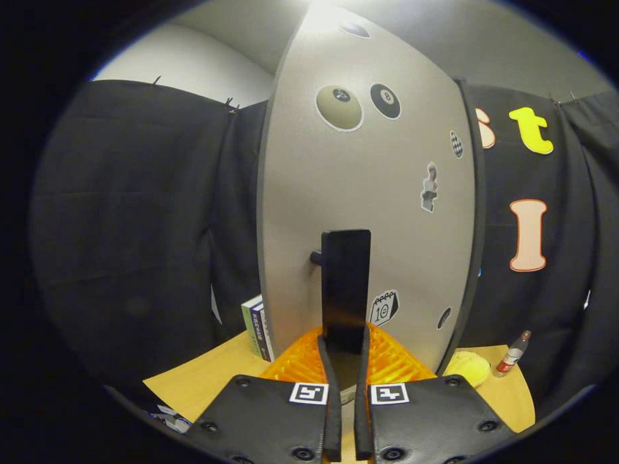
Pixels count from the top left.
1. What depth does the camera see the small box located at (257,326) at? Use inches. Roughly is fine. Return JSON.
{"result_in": 24}
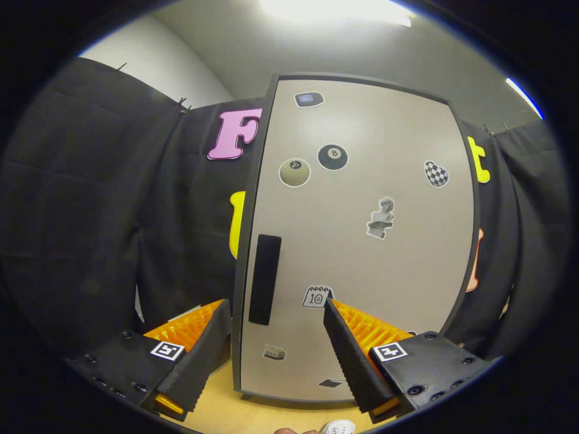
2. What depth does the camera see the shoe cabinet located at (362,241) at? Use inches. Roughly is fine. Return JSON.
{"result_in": 10}
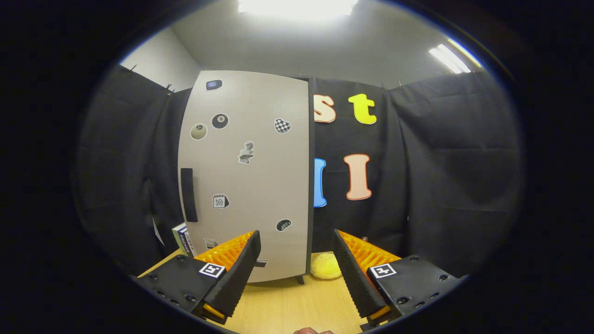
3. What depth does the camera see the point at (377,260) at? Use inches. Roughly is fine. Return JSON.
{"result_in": 3}
